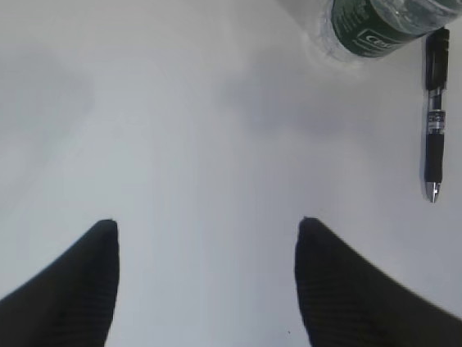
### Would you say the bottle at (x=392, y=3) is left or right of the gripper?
right

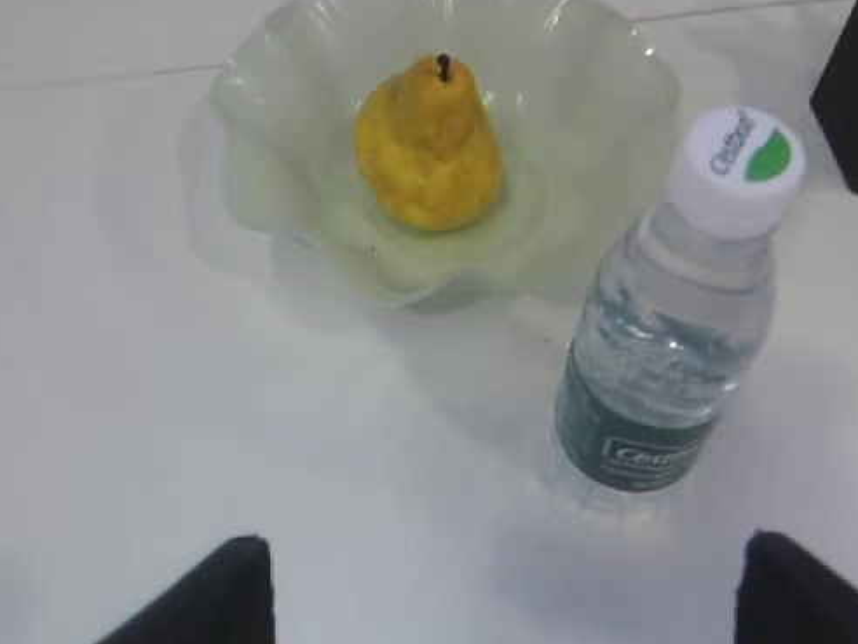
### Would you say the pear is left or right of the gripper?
left

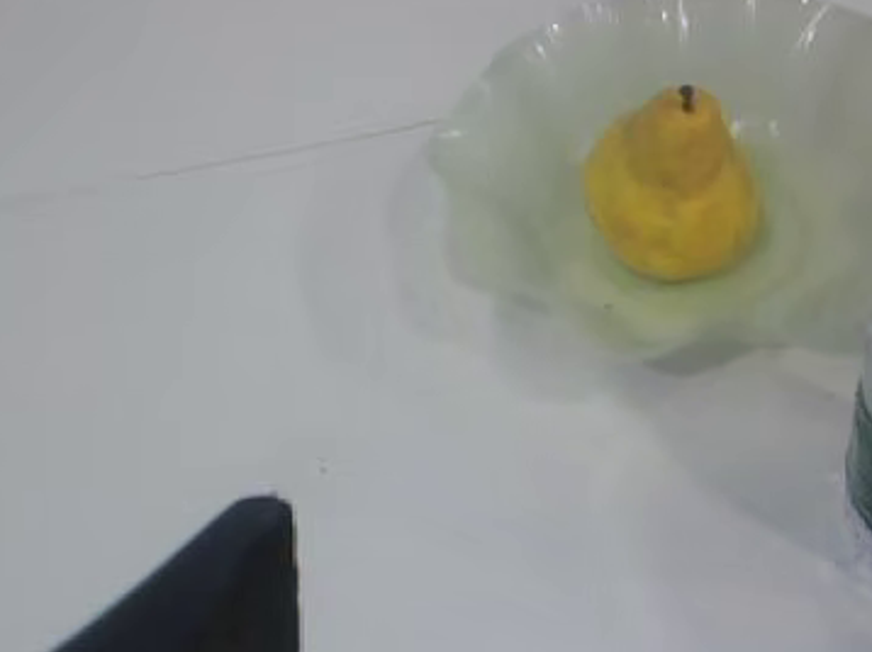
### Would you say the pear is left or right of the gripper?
right

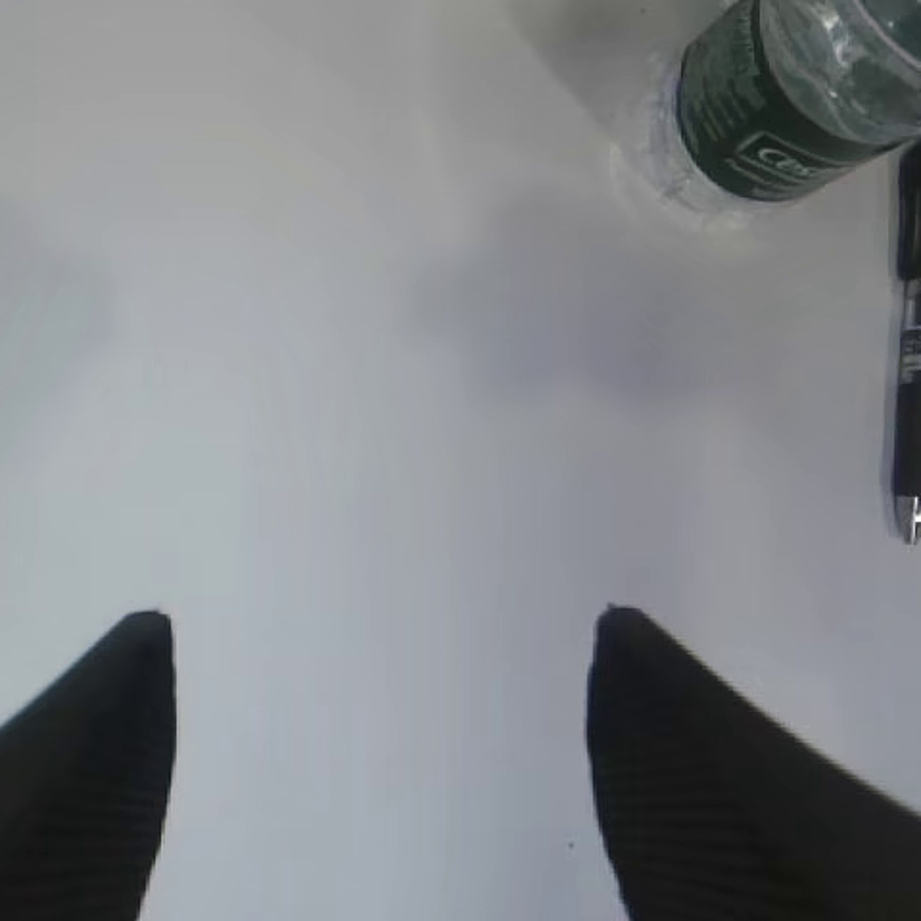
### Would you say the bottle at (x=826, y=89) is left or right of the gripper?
right

